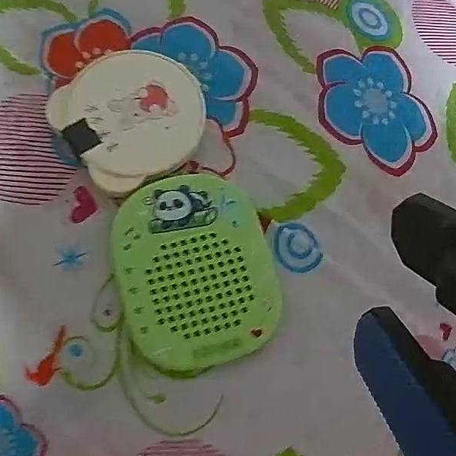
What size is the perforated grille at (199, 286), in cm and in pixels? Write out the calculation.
Physical size ≈ 4.8 cm
Endpoints: (191, 235), (207, 337)
Size in the image = √((207 - 191)² + (337 - 235)²) = 103 px
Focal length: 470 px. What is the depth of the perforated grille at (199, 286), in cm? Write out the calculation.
Distance = focal length · physical size / size in the image = 470 · 4.8 / 103 = 21.9 cm
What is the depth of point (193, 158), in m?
0.24
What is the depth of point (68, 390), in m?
0.20
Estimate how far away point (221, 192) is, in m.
0.23
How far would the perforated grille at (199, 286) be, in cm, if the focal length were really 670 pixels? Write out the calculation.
Distance = focal length · physical size / size in the image = 670 · 4.8 / 103 = 31.2 cm
